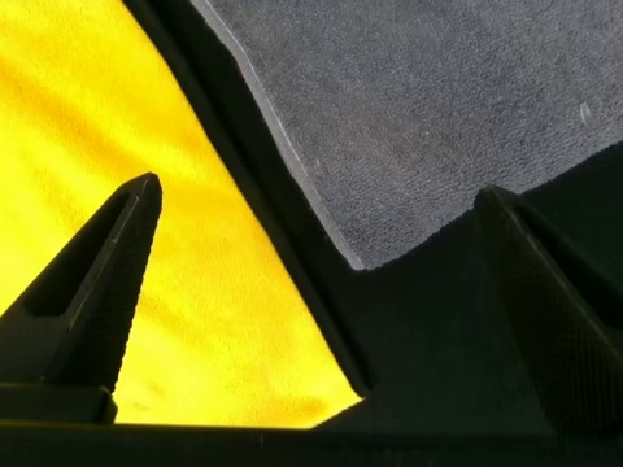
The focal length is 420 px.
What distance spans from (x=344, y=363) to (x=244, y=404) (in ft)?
0.195

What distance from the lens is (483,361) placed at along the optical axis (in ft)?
0.773

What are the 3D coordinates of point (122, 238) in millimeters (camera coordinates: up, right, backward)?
(-1, -44, -93)

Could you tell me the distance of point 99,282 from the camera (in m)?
0.082

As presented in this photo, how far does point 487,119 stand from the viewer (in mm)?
203

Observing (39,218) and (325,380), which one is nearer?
(39,218)

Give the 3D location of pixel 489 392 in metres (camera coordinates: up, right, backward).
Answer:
(-0.088, 0.098, -0.240)

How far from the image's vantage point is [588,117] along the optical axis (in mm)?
205

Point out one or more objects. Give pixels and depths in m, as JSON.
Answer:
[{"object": "grey towel", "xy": [454, 90], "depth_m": 0.199}]

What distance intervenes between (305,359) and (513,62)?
0.578 ft

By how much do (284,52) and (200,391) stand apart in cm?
17.9

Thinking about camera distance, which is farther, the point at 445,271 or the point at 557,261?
the point at 445,271

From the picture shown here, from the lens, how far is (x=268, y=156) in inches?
8.03

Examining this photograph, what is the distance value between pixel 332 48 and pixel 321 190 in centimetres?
6.5

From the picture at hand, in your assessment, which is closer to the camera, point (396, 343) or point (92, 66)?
point (92, 66)

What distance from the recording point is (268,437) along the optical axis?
0.052 meters

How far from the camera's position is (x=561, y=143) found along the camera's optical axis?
0.207 metres

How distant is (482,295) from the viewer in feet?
0.744
